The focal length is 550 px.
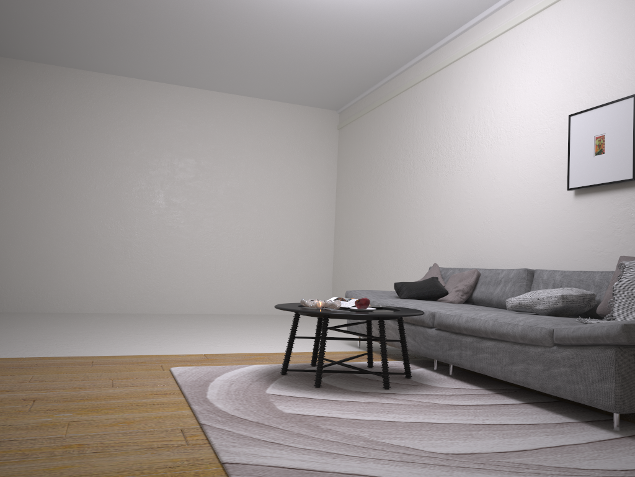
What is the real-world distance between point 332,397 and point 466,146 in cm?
340

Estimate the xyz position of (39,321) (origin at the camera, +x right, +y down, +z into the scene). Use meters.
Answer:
(-3.29, 0.90, 6.03)

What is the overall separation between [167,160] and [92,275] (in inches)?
72.7

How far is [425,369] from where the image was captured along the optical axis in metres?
3.82

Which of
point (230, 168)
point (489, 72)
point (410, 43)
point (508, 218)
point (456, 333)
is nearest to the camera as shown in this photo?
point (456, 333)

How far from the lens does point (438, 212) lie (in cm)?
588

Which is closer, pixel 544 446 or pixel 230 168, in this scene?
pixel 544 446

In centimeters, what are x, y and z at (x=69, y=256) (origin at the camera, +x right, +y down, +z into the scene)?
(-352, 23, 717)

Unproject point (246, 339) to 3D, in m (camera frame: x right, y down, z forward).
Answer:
(-0.88, 0.95, 5.23)

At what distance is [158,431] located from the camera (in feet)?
7.20

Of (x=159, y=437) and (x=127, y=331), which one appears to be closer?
(x=159, y=437)

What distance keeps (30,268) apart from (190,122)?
9.34 feet

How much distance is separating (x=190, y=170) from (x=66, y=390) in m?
5.32

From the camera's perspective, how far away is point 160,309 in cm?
758

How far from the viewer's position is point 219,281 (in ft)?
25.9

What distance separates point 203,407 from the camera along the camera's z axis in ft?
8.42

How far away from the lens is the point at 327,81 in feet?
24.2

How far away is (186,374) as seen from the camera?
3306mm

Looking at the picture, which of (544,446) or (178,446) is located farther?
(544,446)

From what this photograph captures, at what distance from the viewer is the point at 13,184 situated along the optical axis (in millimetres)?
6961

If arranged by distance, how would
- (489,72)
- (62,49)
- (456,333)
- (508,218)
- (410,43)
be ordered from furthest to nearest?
(62,49) > (410,43) > (489,72) > (508,218) > (456,333)

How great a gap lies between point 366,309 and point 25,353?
2.55 metres

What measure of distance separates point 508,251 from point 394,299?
1122mm
